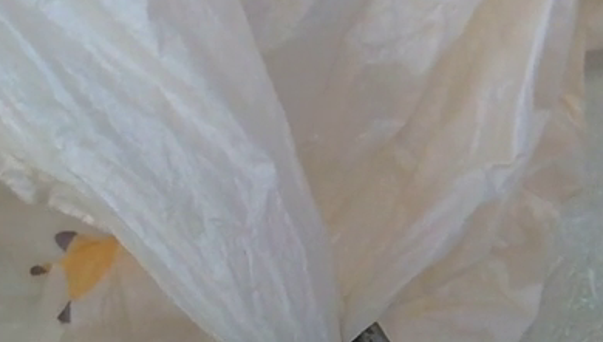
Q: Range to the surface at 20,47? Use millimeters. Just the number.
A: 124
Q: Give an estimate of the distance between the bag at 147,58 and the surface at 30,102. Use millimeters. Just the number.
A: 21
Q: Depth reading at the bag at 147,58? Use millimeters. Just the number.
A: 121
